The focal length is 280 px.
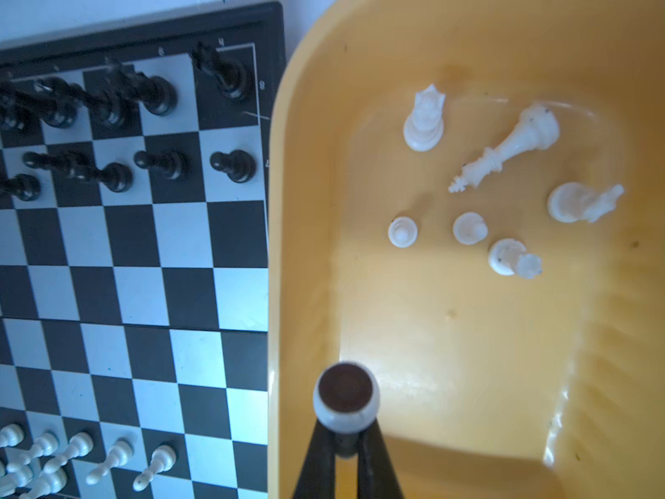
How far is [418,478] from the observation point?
0.167 meters

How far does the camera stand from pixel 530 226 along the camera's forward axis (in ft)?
0.455

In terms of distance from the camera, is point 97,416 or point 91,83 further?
point 97,416

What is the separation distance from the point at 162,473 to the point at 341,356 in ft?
0.518

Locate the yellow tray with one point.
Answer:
(603, 345)

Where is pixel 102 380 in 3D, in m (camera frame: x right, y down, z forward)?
(-0.161, 0.086, 0.200)

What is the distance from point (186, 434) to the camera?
18.9 cm

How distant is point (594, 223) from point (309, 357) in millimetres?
156

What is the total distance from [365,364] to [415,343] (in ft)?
0.109

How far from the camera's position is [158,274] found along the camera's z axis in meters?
0.177

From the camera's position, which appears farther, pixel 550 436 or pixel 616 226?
pixel 550 436

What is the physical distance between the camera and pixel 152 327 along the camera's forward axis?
0.183 meters

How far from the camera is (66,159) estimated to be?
0.172 m

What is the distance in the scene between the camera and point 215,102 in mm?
155

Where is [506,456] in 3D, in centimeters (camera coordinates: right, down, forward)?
(10.5, 11.6, 15.6)

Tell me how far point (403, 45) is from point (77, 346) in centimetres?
26.2

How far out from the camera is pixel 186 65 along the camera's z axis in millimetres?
156

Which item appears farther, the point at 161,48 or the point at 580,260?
the point at 161,48
